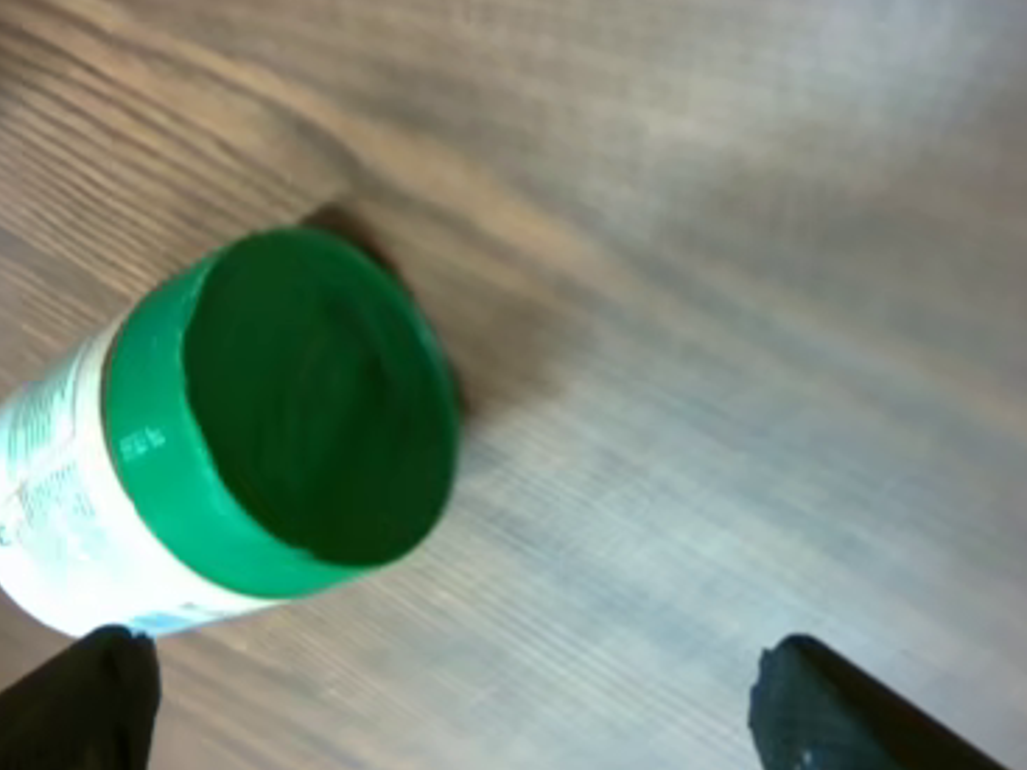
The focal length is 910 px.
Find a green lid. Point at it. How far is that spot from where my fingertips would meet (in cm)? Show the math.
Where the fingertips would meet: pixel (460, 677), depth ≈ 9.5 cm
Green lid: pixel (281, 404), depth ≈ 16.0 cm
Ahead = object depth - fingertip depth = 16.0 - 9.5 = 6.5 cm
Right of the fingertips ≈ -3.2 cm
Down from the fingertips ≈ -2.4 cm
Straight-line distance = √(ahead² + right² + down²) = √(6.5² + (-3.2)² + (-2.4)²) = 7.6 cm
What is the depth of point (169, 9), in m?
0.20
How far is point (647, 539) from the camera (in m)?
0.18
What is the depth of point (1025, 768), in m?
0.16
